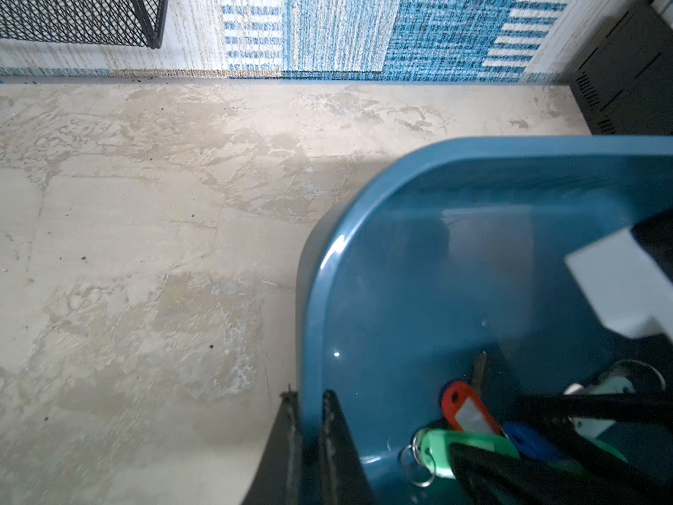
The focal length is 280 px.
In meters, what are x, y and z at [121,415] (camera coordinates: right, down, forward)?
(-0.124, 0.087, 0.154)

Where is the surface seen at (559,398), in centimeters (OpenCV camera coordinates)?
(11.8, 7.3, 16.4)

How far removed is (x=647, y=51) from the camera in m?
0.310

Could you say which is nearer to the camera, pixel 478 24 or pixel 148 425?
pixel 148 425

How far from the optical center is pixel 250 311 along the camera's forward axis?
0.192m

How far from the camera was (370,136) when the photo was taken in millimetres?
292

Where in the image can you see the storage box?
(380, 285)

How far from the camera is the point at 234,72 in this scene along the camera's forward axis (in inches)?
12.42

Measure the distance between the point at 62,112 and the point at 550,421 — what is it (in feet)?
1.436

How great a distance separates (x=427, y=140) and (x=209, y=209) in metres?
0.227

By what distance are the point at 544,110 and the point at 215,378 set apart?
1.446 ft

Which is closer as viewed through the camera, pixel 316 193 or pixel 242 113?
pixel 316 193

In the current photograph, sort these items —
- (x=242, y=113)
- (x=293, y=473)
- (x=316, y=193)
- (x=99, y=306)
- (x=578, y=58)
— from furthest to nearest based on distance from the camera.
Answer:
(x=578, y=58) > (x=242, y=113) > (x=316, y=193) > (x=99, y=306) > (x=293, y=473)

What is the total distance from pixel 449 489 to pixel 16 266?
0.301m

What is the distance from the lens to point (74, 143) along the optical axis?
23.2 centimetres

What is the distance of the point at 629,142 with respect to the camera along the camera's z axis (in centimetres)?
10.0

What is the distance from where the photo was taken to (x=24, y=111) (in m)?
0.240

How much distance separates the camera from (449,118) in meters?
0.325
